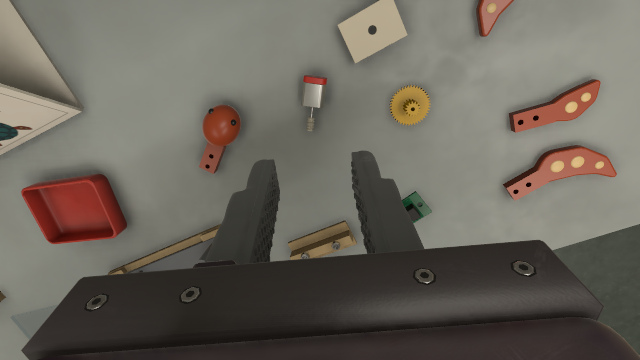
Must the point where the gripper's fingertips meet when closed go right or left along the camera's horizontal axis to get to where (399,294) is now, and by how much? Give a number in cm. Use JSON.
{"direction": "right", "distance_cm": 1.9}

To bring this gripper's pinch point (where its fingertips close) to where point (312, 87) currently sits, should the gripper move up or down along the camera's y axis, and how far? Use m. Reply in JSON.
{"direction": "up", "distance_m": 0.076}

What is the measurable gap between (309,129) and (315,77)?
0.05 metres

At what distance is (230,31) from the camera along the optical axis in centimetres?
28.4

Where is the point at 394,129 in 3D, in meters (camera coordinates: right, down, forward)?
(0.069, -0.047, 0.301)

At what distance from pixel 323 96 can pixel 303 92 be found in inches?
0.70

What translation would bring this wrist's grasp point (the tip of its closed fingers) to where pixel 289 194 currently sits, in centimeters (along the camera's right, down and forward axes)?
(-2.9, 1.9, 17.4)

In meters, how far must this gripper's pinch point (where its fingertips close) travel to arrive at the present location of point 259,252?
0.06

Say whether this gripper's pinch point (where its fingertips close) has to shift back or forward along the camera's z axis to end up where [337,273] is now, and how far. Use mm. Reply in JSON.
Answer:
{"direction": "back", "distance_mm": 91}

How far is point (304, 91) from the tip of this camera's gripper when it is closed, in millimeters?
140

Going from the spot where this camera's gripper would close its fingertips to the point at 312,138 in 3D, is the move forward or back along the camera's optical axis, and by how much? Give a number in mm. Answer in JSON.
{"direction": "forward", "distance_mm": 149}

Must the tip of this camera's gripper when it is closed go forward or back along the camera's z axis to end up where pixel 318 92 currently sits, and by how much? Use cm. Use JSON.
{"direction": "forward", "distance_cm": 11.7}

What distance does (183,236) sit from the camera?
37.3 centimetres

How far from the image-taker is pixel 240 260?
98 mm

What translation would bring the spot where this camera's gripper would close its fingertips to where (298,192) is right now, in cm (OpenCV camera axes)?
(-1.9, 1.6, 17.2)

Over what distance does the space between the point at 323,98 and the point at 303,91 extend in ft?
0.06

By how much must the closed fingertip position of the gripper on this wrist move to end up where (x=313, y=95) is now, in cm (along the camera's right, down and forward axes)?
(-0.3, -7.0, 11.9)

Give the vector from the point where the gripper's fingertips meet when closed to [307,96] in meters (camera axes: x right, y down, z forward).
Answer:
(-0.008, -0.069, 0.120)

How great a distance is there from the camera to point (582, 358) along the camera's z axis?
5.1 cm

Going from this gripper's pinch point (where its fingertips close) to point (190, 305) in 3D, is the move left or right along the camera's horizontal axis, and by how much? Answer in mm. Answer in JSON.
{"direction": "left", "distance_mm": 24}
